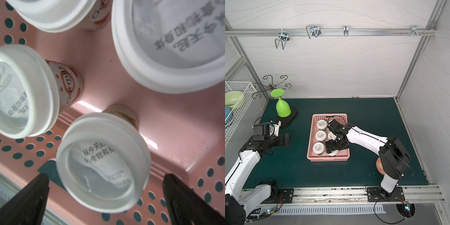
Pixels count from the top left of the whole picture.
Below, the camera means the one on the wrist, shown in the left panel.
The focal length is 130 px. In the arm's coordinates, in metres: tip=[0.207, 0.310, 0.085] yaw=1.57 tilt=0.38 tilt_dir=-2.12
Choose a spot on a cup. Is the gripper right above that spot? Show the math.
Cup: at (95, 155)
Where the gripper would land: (103, 182)
Gap right in the image ≈ -0.005 m
Gap up in the image ≈ 0.023 m
Image right, in the arm's axes = (cos(yaw), sin(yaw)) = (cos(1.57), sin(1.57)) = (0.001, 1.000)
Image up, in the arm's axes = (-sin(yaw), cos(yaw)) = (-1.000, 0.001)
Move = gap right × image right + gap up × image up = -0.005 × (0.001, 1.000) + 0.023 × (-1.000, 0.001) = (-0.023, -0.005) m
New position = tip + move = (0.207, 0.310) + (-0.023, -0.005) = (0.184, 0.305) m
Length of the move = √((-0.023)² + (-0.005)²) = 0.024 m
Lined up (within 0.02 m)? 0.024 ≥ 0.02, so no
